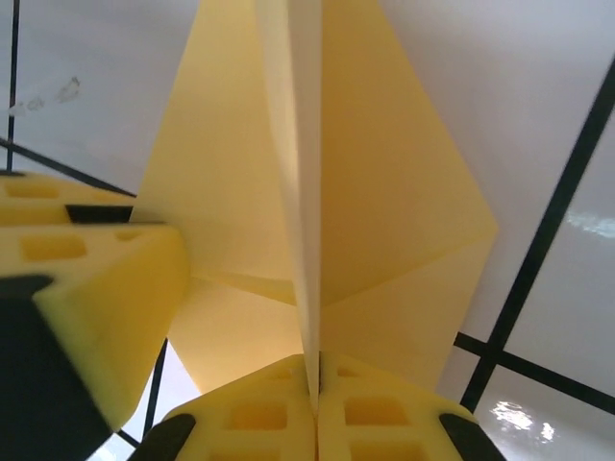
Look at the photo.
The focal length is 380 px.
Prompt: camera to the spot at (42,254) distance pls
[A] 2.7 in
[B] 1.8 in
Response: [A]

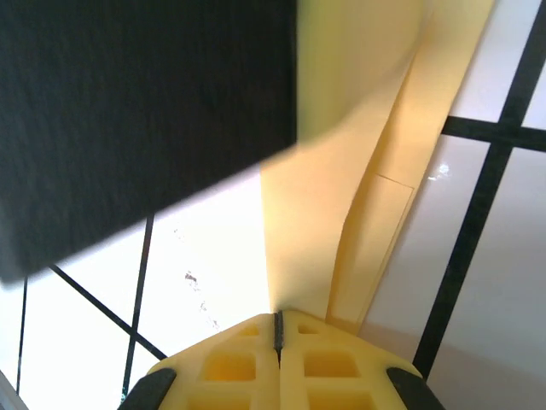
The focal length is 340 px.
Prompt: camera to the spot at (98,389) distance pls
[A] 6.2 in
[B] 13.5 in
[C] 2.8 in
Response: [A]

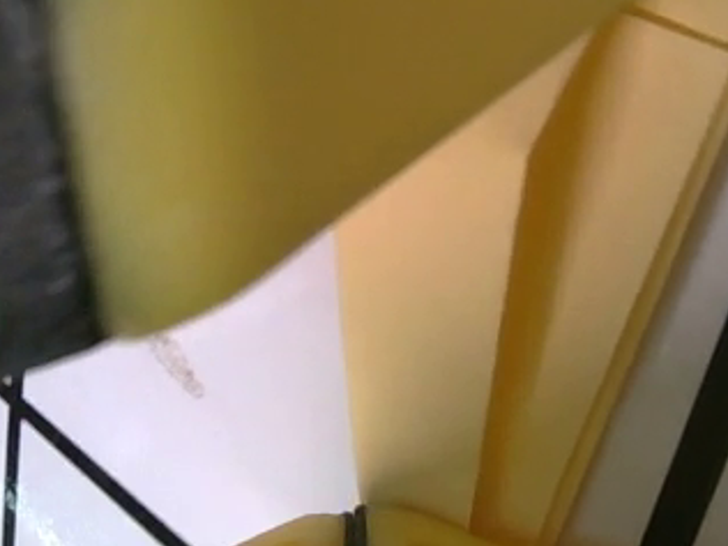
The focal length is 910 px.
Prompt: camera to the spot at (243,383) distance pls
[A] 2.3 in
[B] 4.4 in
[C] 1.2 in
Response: [B]

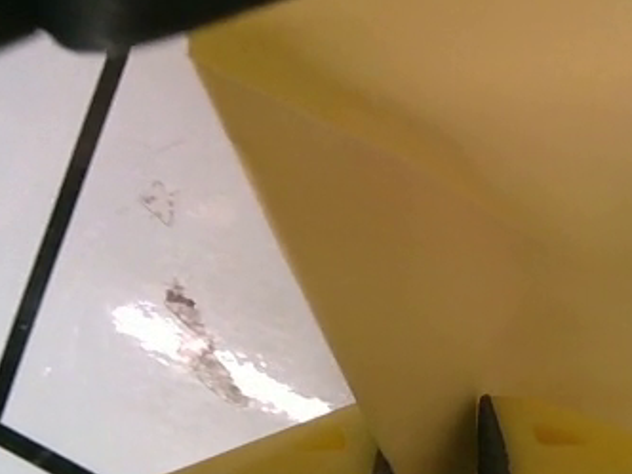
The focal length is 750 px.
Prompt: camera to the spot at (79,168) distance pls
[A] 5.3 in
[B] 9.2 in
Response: [A]

